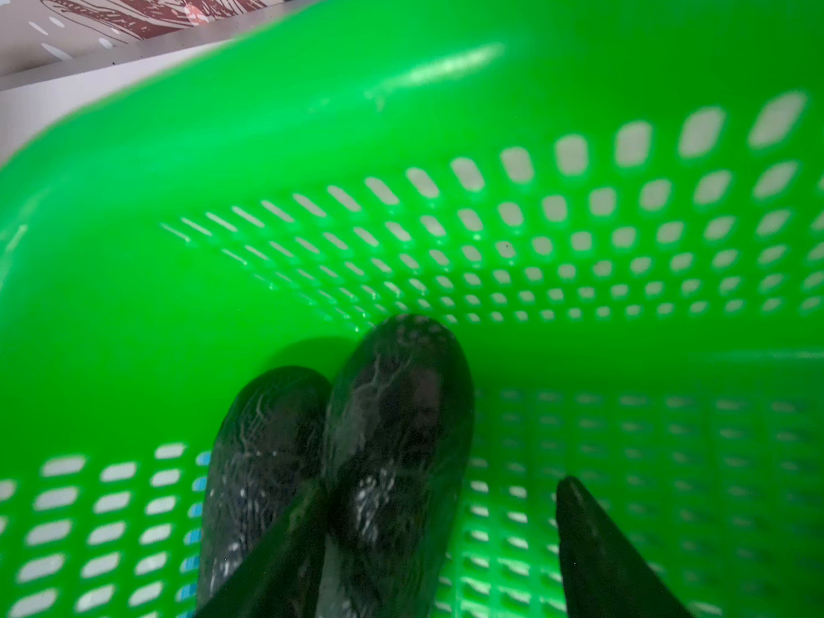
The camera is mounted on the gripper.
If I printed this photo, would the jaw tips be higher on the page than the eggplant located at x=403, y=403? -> No.
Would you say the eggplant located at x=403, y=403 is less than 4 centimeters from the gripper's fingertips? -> Yes.
